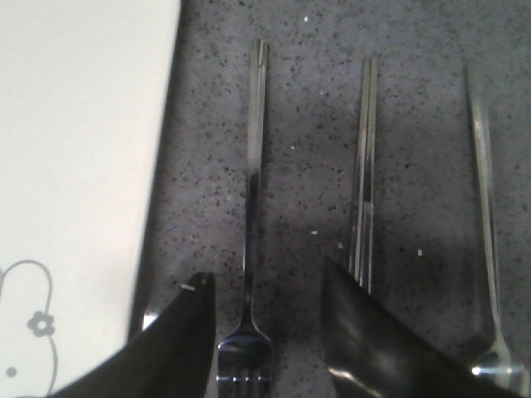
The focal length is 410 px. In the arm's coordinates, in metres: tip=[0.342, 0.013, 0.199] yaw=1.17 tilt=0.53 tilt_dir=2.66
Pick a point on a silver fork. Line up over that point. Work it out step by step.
Silver fork: at (246, 350)
Spot straight below the gripper: (265, 283)
Error right in the image ≈ -0.010 m
Error up in the image ≈ -0.028 m
Image right, in the arm's axes = (cos(yaw), sin(yaw)) = (cos(1.17), sin(1.17)) = (0.390, 0.921)
Image up, in the arm's axes = (-sin(yaw), cos(yaw)) = (-0.921, 0.390)
Move = error right * image right + error up * image up = -0.010 * (0.390, 0.921) + (-0.028) * (-0.921, 0.390) = (0.022, -0.020) m
Goal = tip + move = (0.342, 0.013) + (0.022, -0.020) = (0.364, -0.007) m
Distance to move = sqrt(0.022^2 + (-0.020)^2) = 0.030 m
Lined up already (within 0.02 m)? 0.030 >= 0.02, so no
